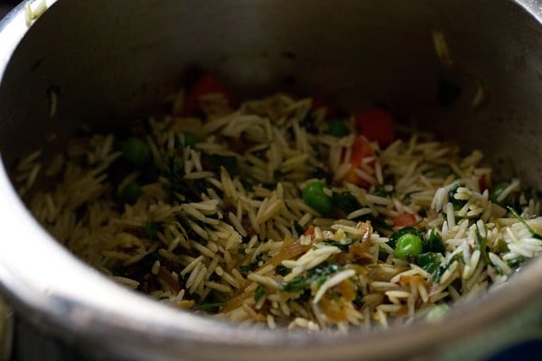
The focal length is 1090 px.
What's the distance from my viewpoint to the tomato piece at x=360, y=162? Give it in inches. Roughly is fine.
That's 13 in.
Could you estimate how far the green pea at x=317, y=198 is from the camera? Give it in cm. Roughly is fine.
About 31 cm from the camera.
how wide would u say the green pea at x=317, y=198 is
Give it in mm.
I'd estimate 8 mm.
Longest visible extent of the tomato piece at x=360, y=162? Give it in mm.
Approximately 15 mm.
